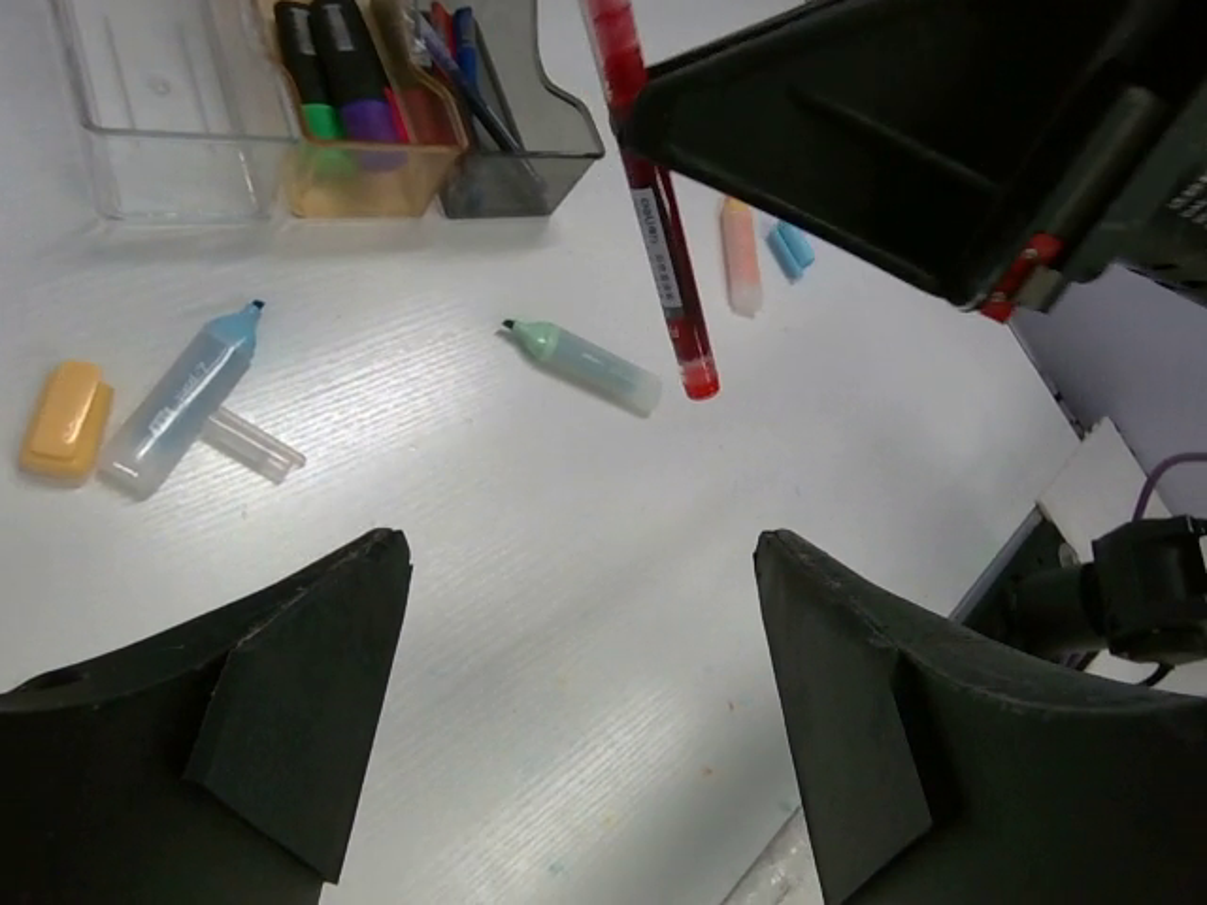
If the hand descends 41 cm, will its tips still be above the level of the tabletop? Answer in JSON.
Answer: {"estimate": false}
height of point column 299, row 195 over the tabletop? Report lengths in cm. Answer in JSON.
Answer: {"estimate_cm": 2}
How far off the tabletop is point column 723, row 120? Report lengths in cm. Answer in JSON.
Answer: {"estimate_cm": 26}
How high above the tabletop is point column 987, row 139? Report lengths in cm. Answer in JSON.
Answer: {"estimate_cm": 28}
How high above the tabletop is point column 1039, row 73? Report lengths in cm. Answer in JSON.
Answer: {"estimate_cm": 29}
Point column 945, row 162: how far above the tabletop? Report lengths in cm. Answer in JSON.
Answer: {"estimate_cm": 28}
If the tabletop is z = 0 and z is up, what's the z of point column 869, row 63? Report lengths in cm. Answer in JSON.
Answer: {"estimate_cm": 28}
